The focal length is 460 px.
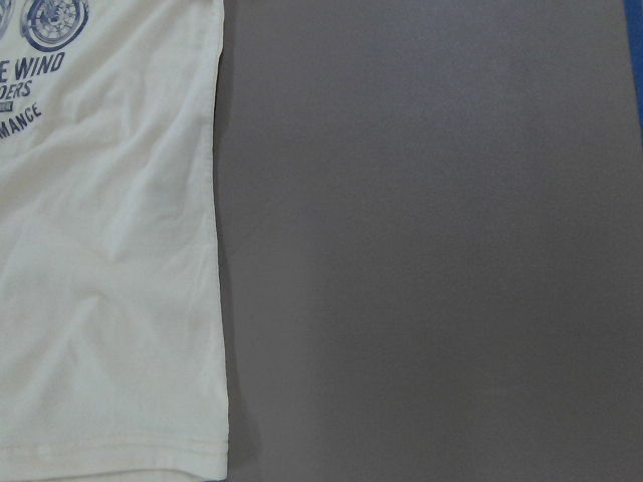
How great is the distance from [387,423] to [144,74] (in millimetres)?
262

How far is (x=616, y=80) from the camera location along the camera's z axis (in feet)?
0.853

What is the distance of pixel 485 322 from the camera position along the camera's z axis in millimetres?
252

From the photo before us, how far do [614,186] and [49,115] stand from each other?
349 millimetres

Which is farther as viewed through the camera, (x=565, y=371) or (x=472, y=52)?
(x=472, y=52)

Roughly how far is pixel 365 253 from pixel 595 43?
0.584 feet

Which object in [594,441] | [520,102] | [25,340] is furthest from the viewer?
[25,340]

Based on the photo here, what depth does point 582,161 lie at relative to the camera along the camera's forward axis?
0.842ft

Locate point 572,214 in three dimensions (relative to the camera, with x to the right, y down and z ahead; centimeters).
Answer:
(13.6, -1.4, 25.3)

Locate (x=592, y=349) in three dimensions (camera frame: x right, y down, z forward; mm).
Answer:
(140, 58, 241)

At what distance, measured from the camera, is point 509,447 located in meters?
0.241

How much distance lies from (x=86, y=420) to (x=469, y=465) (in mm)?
220

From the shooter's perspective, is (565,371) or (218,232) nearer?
(565,371)

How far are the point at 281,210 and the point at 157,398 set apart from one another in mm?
132

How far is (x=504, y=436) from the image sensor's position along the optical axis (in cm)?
24.2

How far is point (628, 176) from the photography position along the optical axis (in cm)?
25.2

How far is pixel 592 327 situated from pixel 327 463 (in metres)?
0.159

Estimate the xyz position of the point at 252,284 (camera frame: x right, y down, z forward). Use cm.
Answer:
(-4.2, 2.7, 27.5)

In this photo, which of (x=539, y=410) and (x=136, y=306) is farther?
(x=136, y=306)

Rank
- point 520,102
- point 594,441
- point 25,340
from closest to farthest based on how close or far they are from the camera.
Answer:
point 594,441, point 520,102, point 25,340

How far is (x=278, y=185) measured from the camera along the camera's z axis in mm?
282

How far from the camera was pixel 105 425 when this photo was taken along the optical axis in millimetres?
273

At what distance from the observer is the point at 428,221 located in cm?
26.4
